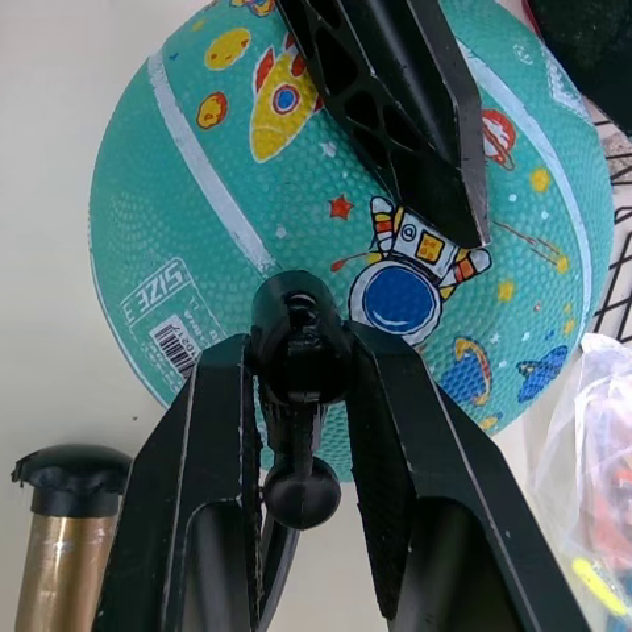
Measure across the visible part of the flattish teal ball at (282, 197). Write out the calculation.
Physical size ≈ 13.2 cm
Edge pixels: (94, 181), (611, 227)
Apparent size = √((611 - 94)² + (227 - 181)²) = 519 px
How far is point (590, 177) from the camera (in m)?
0.12
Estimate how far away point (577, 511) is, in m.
0.36
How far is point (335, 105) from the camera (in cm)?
10.3
